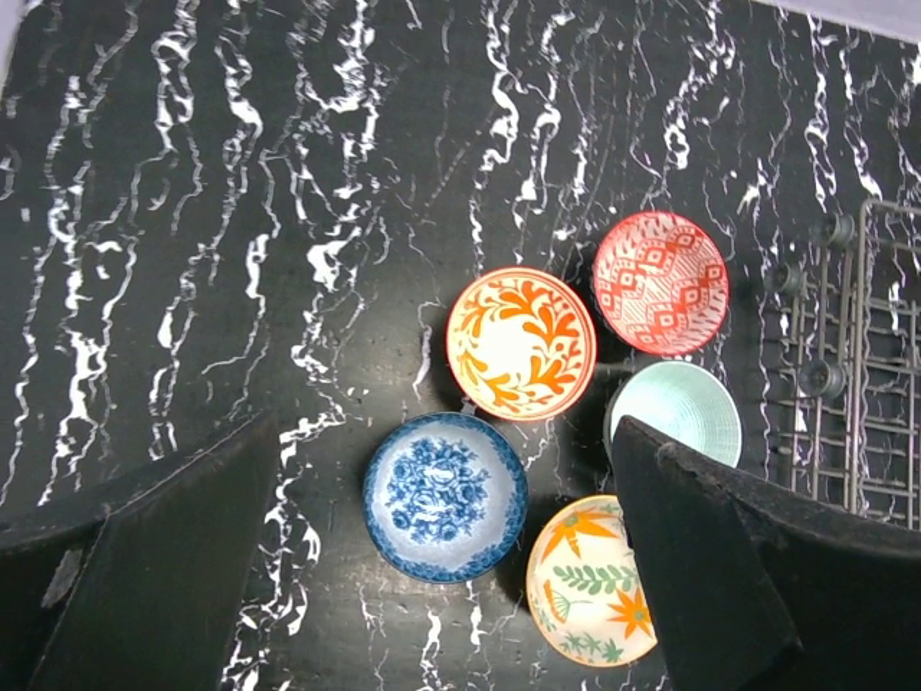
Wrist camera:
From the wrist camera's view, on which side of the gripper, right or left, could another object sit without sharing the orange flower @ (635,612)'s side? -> Left.
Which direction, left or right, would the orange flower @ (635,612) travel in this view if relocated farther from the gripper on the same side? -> Right.
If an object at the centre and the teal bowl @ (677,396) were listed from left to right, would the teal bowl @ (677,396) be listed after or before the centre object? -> After.
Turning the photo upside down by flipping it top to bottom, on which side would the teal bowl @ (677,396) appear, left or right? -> Right.
